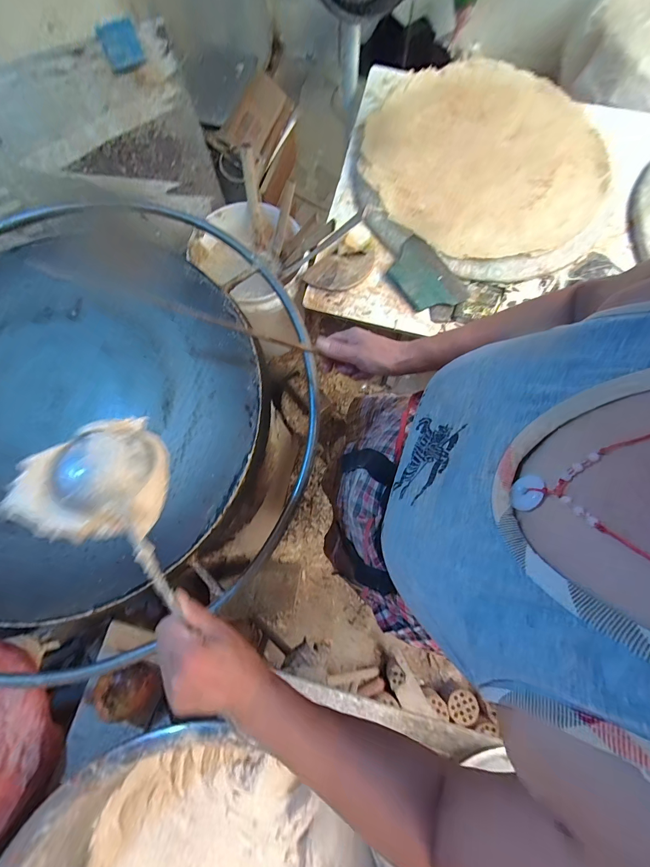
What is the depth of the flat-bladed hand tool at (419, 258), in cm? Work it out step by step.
Edge pixels: (365, 205), (454, 307)
Real size across the view ≈ 31.5 cm
Size in the image = √((454 − 365)² + (307 − 205)²) = 135 px
Focal length ≈ 350 px
Depth = focal length × real size ÷ size in the image = 350 × 31.5 ÷ 135 = 81.7 cm
